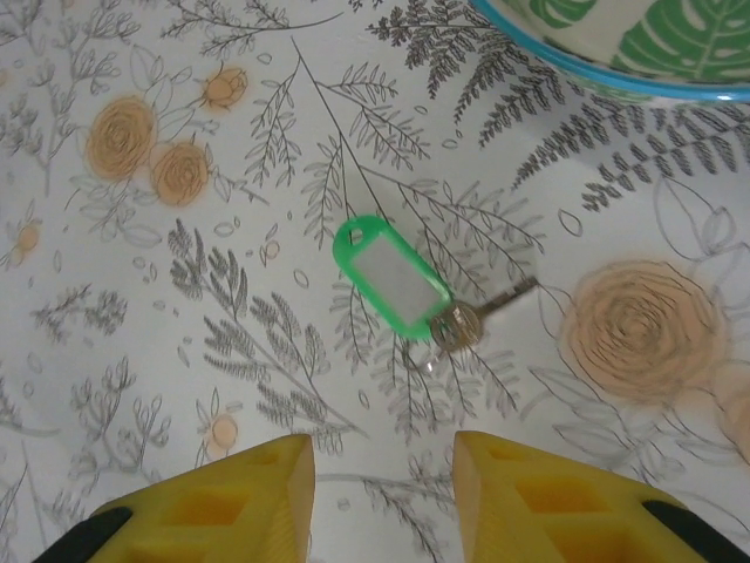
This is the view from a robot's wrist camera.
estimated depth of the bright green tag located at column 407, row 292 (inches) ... 5.9
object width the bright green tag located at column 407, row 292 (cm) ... 2.3
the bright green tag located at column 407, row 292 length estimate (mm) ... 44
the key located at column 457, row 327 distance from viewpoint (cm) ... 14.2
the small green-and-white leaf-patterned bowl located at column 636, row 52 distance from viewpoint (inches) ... 5.0
